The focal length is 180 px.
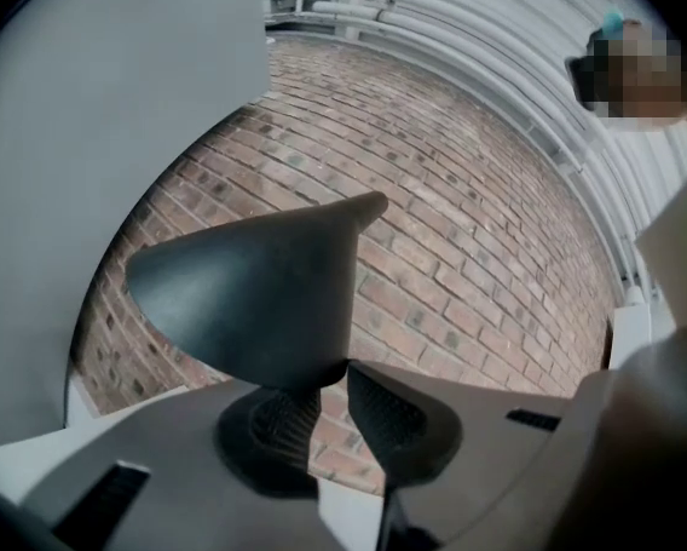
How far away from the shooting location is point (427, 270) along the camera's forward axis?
1.282 feet

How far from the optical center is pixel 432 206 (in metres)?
0.43

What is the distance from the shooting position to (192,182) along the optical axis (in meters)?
0.36

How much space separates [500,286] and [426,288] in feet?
0.81

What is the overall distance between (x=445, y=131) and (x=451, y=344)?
71.9 cm

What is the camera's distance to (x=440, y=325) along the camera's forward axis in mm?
369

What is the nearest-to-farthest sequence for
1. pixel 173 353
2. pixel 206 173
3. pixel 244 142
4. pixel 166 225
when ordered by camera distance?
pixel 173 353
pixel 166 225
pixel 206 173
pixel 244 142

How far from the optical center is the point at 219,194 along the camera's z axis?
0.36 m

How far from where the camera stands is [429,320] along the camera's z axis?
368mm

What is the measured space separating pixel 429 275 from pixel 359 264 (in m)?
0.16

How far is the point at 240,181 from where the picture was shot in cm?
37.8

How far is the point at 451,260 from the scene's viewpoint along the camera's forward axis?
40.6 centimetres

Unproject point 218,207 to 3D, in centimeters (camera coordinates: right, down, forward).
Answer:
(-28.8, -15.8, 35.5)

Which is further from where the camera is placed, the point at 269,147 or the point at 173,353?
the point at 269,147

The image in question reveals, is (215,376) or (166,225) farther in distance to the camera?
(166,225)

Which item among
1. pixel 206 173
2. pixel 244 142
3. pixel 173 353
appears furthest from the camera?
pixel 244 142

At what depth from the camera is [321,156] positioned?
422 mm

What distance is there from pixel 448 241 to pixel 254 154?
0.55 m

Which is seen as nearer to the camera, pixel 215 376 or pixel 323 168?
pixel 215 376

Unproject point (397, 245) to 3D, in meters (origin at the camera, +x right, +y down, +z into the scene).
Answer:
(0.119, -0.067, 0.394)

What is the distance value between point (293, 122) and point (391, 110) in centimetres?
35.4

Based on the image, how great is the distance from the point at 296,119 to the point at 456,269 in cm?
62.2

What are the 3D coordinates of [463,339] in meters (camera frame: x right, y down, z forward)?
(0.278, 0.147, 0.369)
